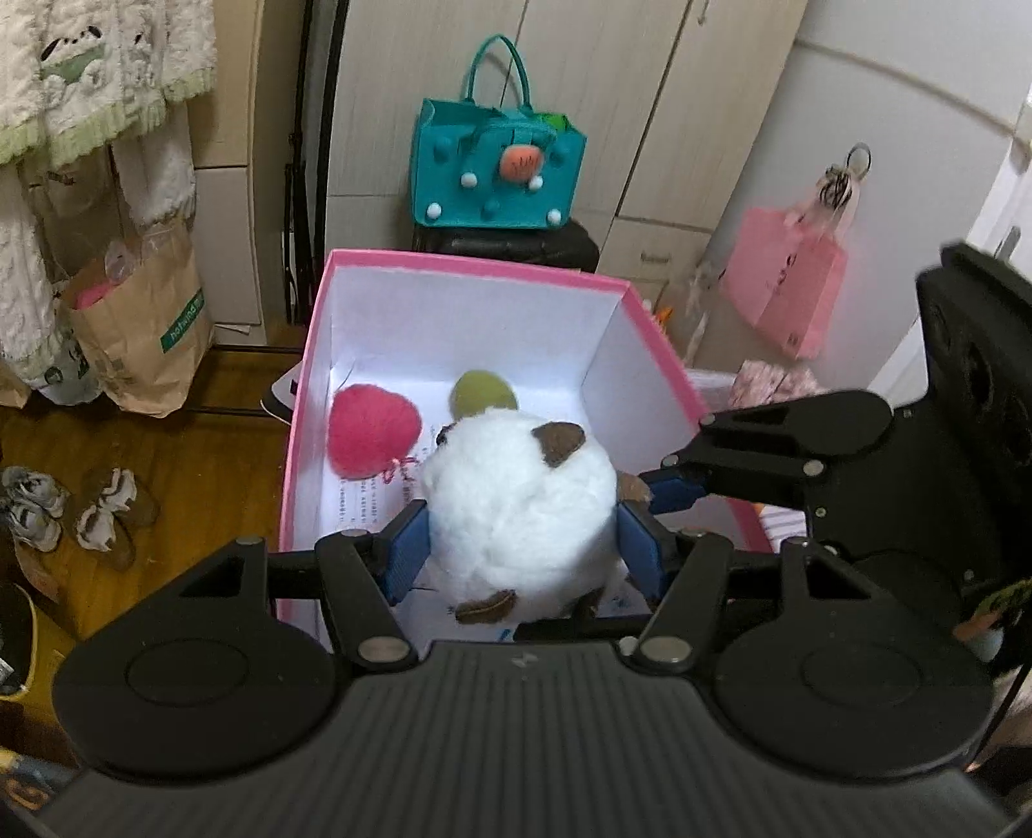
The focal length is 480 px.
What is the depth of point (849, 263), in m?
0.832
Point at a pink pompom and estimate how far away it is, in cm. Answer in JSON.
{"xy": [374, 426], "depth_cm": 27.3}
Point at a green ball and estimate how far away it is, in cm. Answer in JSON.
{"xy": [478, 391], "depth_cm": 32.3}
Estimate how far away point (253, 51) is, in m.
0.664
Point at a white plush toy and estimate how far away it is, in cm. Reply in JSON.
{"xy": [521, 493], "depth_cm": 14.4}
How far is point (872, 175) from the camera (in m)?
0.742
